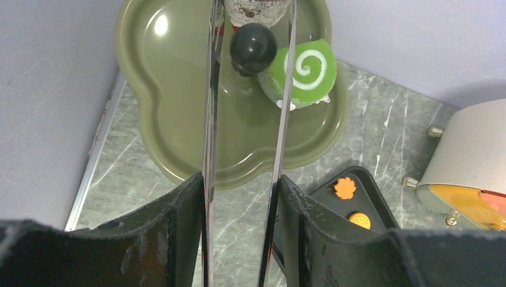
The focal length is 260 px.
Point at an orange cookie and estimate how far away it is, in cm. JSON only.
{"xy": [357, 215], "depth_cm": 50.1}
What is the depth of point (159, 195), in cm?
43.8
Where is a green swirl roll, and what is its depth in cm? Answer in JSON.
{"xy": [315, 67], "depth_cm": 19.9}
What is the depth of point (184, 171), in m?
0.205
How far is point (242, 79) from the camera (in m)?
0.215
